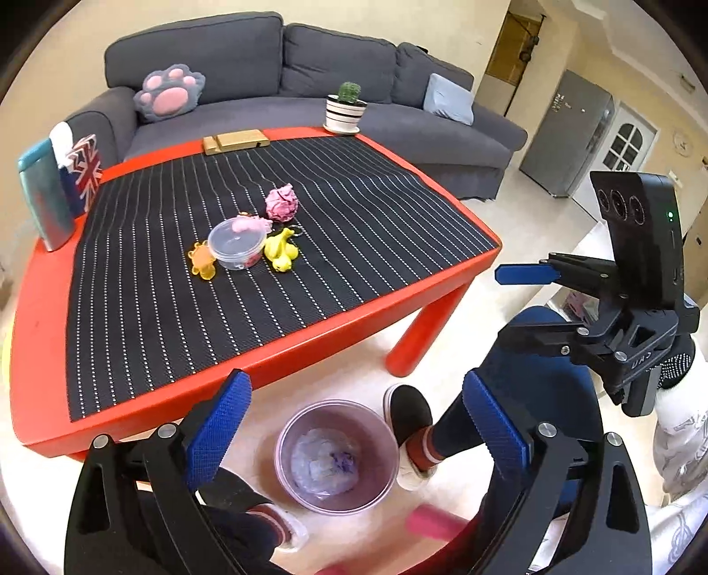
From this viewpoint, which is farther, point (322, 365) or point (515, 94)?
point (515, 94)

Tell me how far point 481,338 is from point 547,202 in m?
2.496

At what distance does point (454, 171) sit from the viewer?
1285 millimetres

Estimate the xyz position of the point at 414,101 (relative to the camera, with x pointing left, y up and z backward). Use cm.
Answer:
(-34.0, 116.7, -126.7)

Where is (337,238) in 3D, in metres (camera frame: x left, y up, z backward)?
(0.022, 0.072, -0.313)

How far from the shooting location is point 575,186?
2.750 metres

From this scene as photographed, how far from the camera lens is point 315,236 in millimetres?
307

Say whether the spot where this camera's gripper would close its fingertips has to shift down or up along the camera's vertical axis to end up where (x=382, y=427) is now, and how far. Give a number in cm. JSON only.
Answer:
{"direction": "down", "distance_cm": 19.3}

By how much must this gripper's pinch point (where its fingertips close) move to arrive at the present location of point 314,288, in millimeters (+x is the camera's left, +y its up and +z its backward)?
(39, 46, -125)

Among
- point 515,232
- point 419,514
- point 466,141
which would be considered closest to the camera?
point 419,514

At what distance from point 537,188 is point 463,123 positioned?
1.860 meters

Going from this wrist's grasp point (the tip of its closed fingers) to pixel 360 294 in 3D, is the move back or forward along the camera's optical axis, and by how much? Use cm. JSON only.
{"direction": "forward", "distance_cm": 13.3}

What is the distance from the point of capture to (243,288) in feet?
0.782

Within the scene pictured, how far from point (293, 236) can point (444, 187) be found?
4.270 feet

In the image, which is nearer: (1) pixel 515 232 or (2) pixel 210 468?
(2) pixel 210 468

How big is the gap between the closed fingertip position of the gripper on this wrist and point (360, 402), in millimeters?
589

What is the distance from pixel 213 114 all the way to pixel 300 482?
1.109m

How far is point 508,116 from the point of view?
2511 mm

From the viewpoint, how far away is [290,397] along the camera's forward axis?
0.636 m

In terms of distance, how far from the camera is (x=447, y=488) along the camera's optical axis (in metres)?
0.557

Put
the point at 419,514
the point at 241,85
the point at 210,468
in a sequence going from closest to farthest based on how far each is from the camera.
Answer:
the point at 210,468 → the point at 419,514 → the point at 241,85

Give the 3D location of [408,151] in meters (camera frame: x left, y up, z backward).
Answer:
(-0.213, 0.609, -0.984)

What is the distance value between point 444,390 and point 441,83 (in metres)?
1.615

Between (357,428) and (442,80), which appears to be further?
(442,80)

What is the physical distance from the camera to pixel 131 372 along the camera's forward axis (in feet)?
0.523

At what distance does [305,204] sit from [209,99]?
0.991m

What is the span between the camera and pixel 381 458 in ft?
1.506
